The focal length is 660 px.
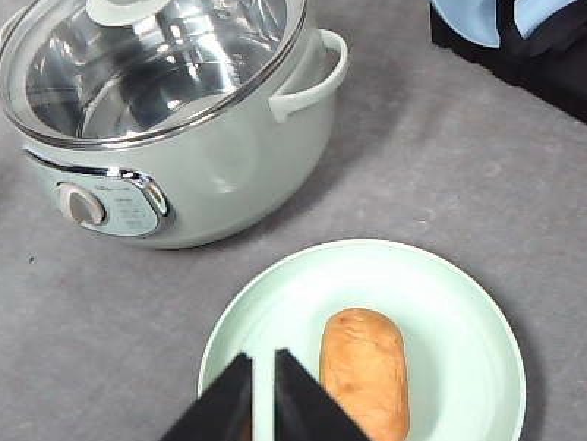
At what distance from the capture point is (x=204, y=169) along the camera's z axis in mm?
441

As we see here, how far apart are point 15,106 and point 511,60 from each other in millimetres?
390

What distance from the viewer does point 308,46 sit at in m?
0.461

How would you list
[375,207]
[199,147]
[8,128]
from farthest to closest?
[8,128] → [375,207] → [199,147]

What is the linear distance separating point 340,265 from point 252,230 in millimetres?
88

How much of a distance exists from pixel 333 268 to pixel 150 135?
15.9 cm

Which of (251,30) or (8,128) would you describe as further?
(8,128)

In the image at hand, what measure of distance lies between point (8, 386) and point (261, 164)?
0.251 m

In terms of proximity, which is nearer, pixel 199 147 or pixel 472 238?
pixel 199 147

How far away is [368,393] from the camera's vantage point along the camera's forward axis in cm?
37.5

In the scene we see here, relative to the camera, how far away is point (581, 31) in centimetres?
56.1

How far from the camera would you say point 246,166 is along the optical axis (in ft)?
1.493

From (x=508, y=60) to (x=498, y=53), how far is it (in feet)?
0.036

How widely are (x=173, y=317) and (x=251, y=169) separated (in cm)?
12.9

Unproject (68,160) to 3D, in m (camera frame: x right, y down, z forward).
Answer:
(-0.152, -0.040, 0.439)

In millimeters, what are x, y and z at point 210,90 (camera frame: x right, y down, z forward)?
(-75, -117, 588)

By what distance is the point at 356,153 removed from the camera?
0.552 metres

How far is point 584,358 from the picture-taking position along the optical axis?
0.417m

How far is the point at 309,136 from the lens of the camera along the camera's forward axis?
1.599 ft

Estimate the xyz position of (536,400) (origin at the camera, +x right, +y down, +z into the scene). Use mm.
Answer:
(145, 108, 408)

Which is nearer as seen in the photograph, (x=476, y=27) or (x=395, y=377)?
(x=395, y=377)

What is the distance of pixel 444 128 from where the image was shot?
21.59 inches

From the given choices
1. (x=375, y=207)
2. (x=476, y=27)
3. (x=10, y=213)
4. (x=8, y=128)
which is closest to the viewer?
(x=375, y=207)
